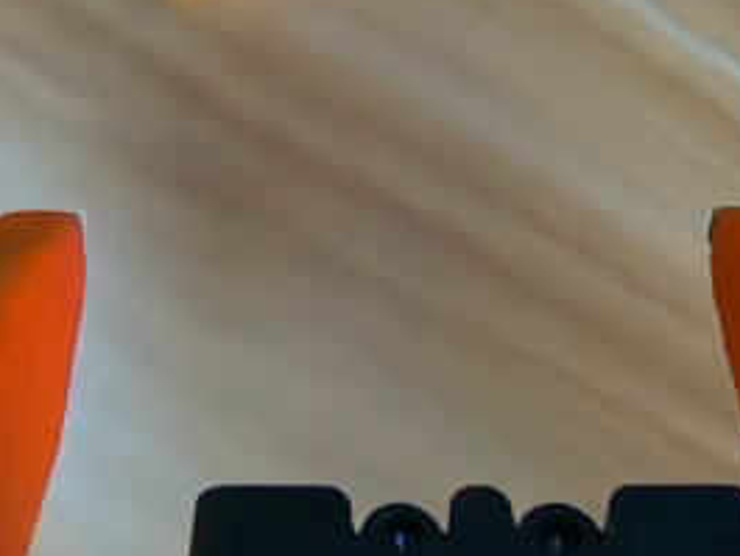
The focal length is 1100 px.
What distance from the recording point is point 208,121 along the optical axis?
0.328 m

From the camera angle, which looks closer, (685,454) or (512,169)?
(512,169)

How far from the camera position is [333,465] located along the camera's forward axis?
0.350 m

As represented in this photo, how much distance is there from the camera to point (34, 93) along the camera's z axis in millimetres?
318

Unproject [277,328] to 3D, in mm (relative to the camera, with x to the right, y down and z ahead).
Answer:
(-29, 15, 341)

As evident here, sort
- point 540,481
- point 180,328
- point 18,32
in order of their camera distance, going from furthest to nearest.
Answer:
point 540,481 > point 180,328 > point 18,32

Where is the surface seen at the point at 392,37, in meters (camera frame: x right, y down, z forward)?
(0.007, -0.074, 0.334)

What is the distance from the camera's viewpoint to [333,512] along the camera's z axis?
0.270 feet

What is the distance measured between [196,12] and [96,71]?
35mm

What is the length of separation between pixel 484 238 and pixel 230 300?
8.2 cm

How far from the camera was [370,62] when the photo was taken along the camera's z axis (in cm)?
33.4

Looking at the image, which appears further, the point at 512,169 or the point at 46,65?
the point at 512,169

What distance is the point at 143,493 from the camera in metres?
0.340

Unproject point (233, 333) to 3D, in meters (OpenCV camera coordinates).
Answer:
(-0.042, 0.017, 0.339)

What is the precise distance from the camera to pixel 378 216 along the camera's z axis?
0.341 m

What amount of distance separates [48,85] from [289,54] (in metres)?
0.072

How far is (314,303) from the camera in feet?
1.121

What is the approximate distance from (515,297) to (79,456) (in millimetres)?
144

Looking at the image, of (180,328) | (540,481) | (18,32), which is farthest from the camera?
(540,481)

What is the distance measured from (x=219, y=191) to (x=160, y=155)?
21 millimetres

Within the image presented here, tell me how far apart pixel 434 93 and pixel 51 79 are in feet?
0.380

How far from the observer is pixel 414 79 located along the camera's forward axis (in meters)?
0.337
